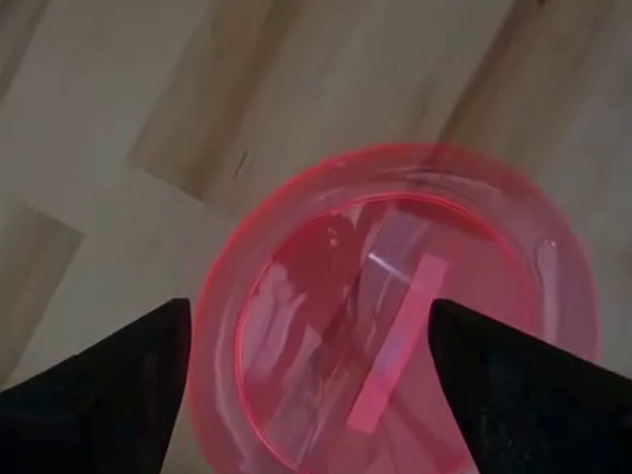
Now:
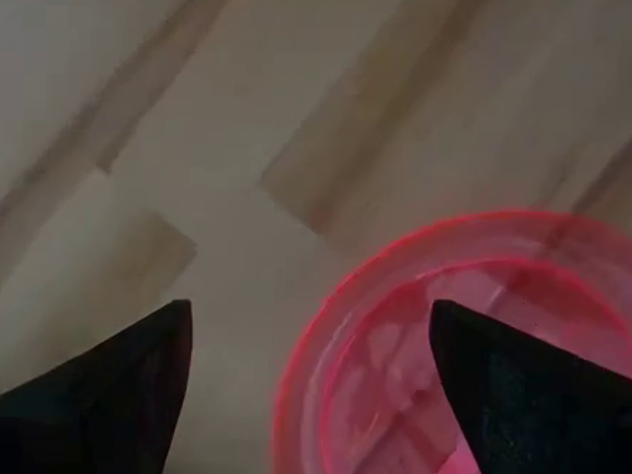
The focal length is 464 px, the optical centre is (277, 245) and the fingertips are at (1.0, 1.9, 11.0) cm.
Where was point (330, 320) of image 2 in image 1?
[226, 277]
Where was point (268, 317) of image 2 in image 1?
[165, 287]
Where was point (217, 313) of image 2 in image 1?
[111, 293]
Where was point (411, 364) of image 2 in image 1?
[311, 303]
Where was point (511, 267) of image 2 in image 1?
[390, 200]
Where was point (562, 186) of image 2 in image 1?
[425, 118]
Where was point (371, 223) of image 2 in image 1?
[250, 179]
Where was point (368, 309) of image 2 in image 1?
[261, 260]
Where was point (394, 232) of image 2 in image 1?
[273, 183]
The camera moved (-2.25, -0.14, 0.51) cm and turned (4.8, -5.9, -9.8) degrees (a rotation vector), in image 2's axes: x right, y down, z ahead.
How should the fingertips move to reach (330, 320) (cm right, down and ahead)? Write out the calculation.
In image 1: (226, 277)
Lens distortion: small
Corrected for the turn = (226, 277) rotated by (-4.8, 5.9, 9.8) degrees = (266, 311)
Shift in x = 266 - 330 = -64 px
Pixels from centre = 266 - 277 = -11 px
Depth = (focal length * move right - pixels from centre * move ahead) / shift = (464 * (-2.25) - (-11) * 0.51) / (-64) = (-1044 - (-5.61)) / (-64) = -1038.39 / (-64) = 16.2 cm
Right of the camera = (x - centre x) * depth / focal length = (330 - 277) * 16.2 / 464 = 1.9 cm
Down from the camera = (y - centre y) * depth / focal length = (320 - 245) * 16.2 / 464 = 2.6 cm
From the fingertips = (right, down, depth) - fingertips = (1.9, 2.6, 16.2) - (1.0, 1.9, 11.0) = (0.9, 0.7, 5.2) cm
Between the fingers? no
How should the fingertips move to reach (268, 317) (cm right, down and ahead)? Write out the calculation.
In image 1: (165, 287)
Lens distortion: small
Corrected for the turn = (165, 287) rotated by (-4.8, 5.9, 9.8) degrees = (205, 310)
Shift in x = 205 - 268 = -63 px
Pixels from centre = 205 - 277 = -72 px
Depth = (focal length * move right - pixels from centre * move ahead) / shift = (464 * (-2.25) - (-72) * 0.51) / (-63) = (-1044 - (-36.72)) / (-63) = -1007.28 / (-63) = 16.0 cm
Right of the camera = (x - centre x) * depth / focal length = (268 - 277) * 16.0 / 464 = -0.3 cm
Down from the camera = (y - centre y) * depth / focal length = (317 - 245) * 16.0 / 464 = 2.5 cm
From the fingertips = (right, down, depth) - fingertips = (-0.3, 2.5, 16.0) - (1.0, 1.9, 11.0) = (-1.3, 0.6, 5.0) cm
Between the fingers? no
